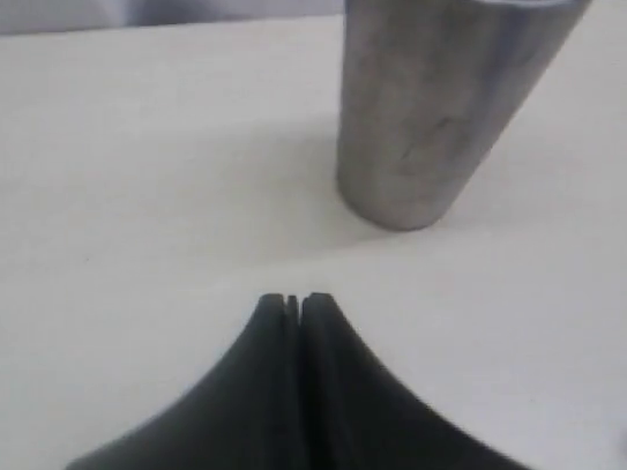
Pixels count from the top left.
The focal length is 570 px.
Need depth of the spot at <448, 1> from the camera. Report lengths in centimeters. About 16.1 cm from the camera.
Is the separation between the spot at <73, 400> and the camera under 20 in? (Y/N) Y
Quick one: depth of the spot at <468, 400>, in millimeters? 244 mm or so.
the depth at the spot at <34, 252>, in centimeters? Looks like 26.3 cm.
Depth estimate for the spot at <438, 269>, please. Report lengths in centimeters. Maybe 27.6 cm.
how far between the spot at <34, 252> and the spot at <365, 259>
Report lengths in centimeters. Just about 15.5 cm.
